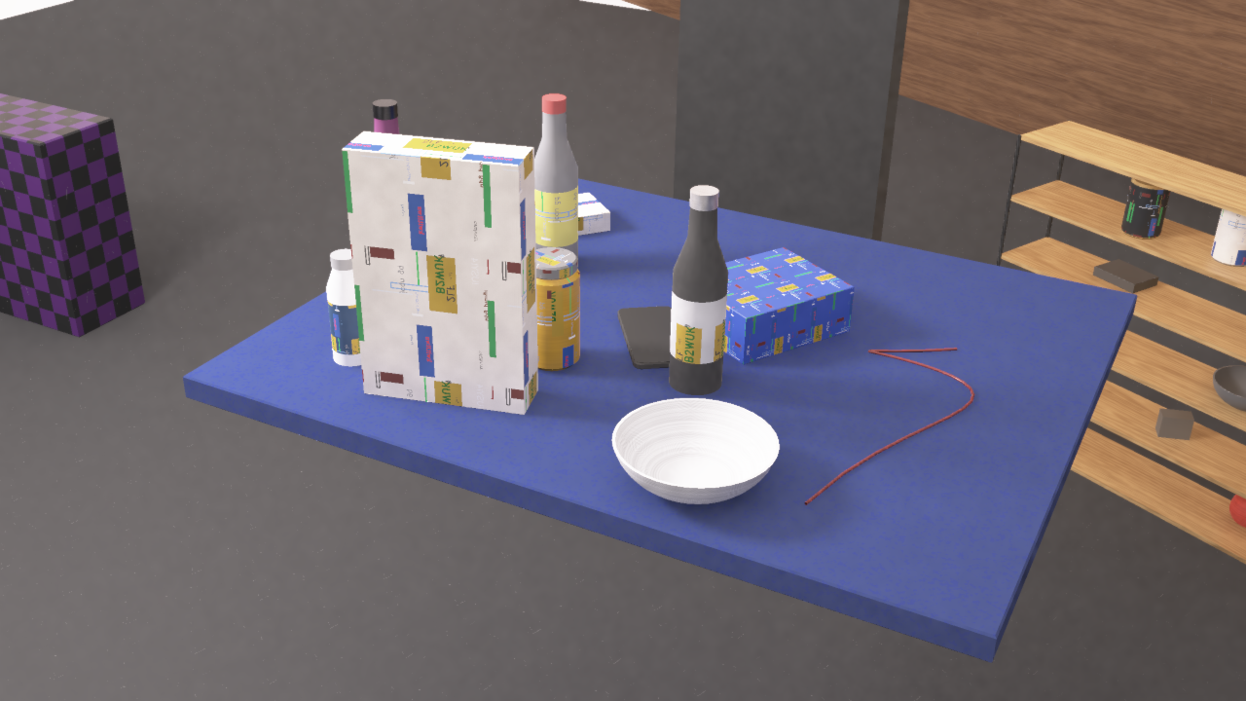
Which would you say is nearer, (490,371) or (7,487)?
(490,371)

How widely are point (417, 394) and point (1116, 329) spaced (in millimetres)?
854

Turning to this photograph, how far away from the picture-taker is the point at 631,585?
2.45 metres

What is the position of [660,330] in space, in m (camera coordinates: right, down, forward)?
(0.045, -0.024, 1.575)

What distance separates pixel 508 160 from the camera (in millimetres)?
1292

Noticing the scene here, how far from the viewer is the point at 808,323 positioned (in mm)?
1552

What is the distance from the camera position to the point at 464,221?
4.334ft

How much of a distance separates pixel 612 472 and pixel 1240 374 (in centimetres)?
175.0

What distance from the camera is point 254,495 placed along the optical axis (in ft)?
8.82

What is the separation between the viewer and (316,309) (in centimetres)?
162.9

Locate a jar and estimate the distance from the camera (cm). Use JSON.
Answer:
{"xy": [558, 309], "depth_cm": 145.7}

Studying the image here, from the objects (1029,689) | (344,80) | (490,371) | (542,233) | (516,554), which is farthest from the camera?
(344,80)

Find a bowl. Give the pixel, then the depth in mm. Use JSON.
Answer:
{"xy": [695, 449], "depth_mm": 1348}

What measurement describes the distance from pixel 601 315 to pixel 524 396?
0.25 metres

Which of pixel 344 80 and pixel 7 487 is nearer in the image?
pixel 7 487

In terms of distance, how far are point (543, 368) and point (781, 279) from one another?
0.31m

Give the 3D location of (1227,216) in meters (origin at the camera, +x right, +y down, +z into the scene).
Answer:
(1.116, -0.247, 2.422)

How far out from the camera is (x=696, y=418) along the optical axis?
1.36 metres

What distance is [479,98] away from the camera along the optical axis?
5010mm
